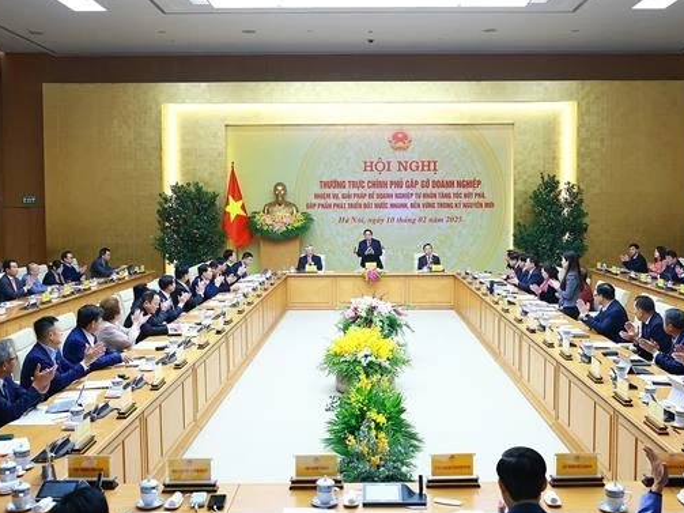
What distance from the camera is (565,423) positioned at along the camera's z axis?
17.8 ft

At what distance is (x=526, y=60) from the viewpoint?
46.8ft

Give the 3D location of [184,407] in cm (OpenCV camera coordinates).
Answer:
(-107, 103, 540)

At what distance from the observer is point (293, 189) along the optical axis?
1431 centimetres

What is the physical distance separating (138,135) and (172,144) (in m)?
0.61

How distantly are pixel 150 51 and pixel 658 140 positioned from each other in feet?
29.9

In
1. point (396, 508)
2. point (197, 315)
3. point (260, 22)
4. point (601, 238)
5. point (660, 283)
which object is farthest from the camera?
point (601, 238)

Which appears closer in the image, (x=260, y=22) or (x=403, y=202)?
(x=260, y=22)

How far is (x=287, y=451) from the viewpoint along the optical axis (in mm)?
5479

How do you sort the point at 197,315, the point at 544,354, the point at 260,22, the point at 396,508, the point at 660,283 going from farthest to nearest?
the point at 260,22
the point at 660,283
the point at 197,315
the point at 544,354
the point at 396,508

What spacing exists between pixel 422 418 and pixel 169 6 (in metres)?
7.18

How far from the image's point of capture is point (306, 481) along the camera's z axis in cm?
322

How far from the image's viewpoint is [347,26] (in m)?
11.9

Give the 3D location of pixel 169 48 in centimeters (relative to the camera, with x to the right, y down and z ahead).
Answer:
(-300, -361, 1383)

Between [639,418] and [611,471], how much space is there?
54 centimetres

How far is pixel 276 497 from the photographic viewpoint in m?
3.13

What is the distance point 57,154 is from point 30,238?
5.79ft

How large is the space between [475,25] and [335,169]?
3726 mm

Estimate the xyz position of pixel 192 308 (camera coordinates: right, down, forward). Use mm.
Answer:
(-1698, 587, 9027)

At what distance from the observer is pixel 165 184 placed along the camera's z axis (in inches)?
556

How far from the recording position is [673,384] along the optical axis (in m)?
4.20

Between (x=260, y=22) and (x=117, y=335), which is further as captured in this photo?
(x=260, y=22)

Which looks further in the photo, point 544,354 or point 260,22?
point 260,22
